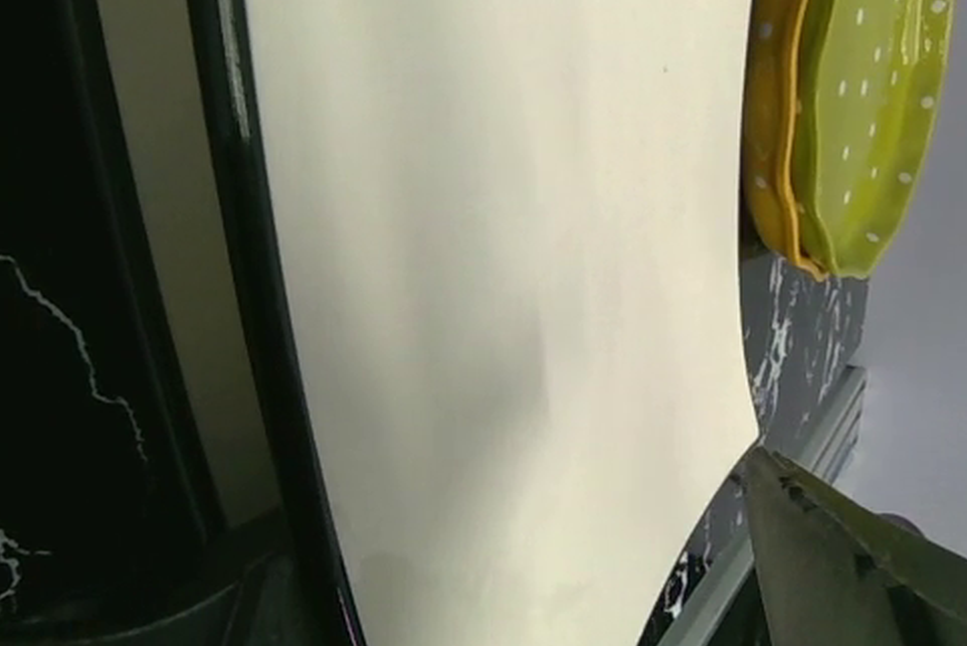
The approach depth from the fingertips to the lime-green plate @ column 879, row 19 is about 11.4in.
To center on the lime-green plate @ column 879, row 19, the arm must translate right.
